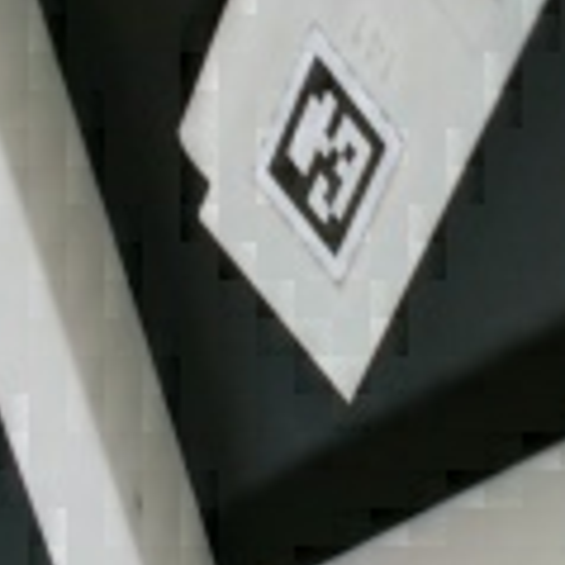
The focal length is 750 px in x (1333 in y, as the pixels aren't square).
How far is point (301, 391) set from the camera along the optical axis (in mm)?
194

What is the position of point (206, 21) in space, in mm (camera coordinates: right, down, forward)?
(-18, -34, 176)

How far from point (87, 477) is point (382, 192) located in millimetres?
75

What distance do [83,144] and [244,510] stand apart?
0.07m

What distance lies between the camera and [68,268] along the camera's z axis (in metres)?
0.17

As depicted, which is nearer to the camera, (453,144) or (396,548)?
(453,144)

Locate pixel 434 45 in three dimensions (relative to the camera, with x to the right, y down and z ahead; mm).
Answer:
(32, -28, 156)

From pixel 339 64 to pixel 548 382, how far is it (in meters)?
0.07

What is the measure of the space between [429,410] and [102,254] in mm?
84

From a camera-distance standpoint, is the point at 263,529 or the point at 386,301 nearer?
the point at 386,301

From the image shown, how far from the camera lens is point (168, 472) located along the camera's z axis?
0.20 m

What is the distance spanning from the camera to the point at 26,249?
0.16 meters

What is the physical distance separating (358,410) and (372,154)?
4.5 cm

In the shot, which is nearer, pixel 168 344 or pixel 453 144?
pixel 453 144

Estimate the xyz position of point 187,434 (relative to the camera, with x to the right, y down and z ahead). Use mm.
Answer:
(-25, 23, 203)

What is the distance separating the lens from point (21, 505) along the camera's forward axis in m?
0.22

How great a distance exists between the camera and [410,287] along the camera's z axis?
0.598 feet

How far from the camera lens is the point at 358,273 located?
6.73 inches

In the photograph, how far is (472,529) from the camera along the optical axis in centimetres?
18.2

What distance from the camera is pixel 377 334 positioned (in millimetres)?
174

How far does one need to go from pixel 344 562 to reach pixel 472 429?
0.04 meters
